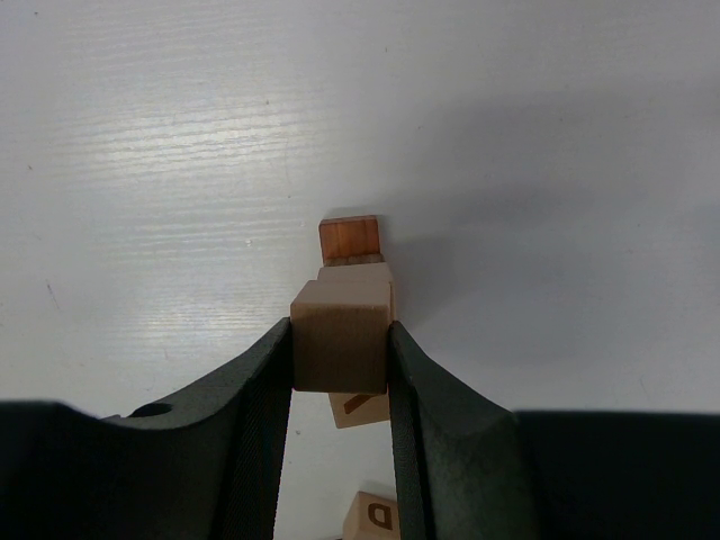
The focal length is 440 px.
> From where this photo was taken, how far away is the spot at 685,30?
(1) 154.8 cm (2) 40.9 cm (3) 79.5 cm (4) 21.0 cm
4
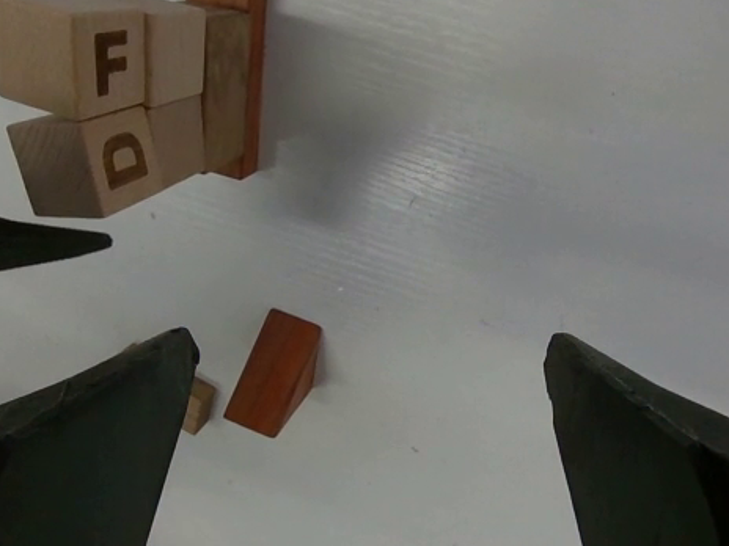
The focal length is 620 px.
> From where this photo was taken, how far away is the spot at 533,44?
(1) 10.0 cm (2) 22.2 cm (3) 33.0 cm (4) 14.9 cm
2
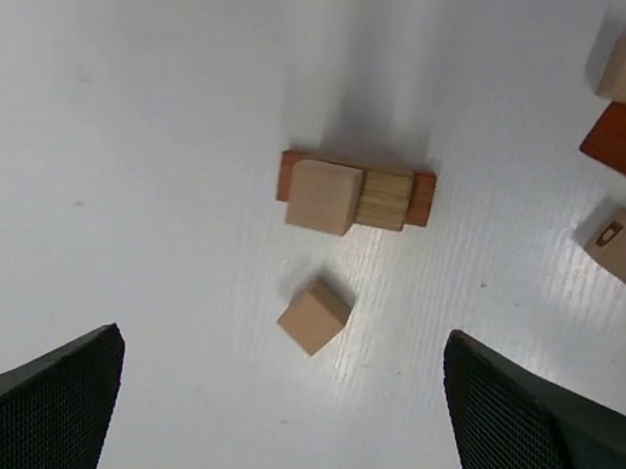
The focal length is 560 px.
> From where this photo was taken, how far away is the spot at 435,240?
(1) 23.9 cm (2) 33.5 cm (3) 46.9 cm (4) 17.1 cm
2
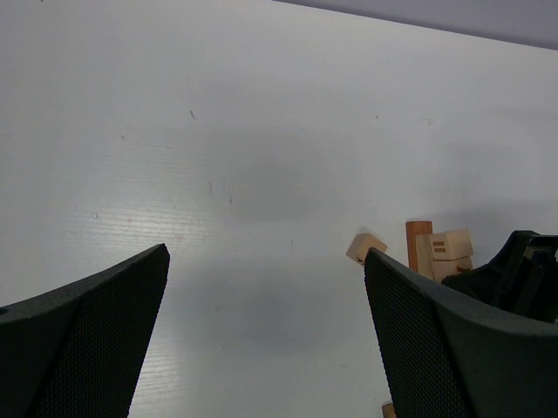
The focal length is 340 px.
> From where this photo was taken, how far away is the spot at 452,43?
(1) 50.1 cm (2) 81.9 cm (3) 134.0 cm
1
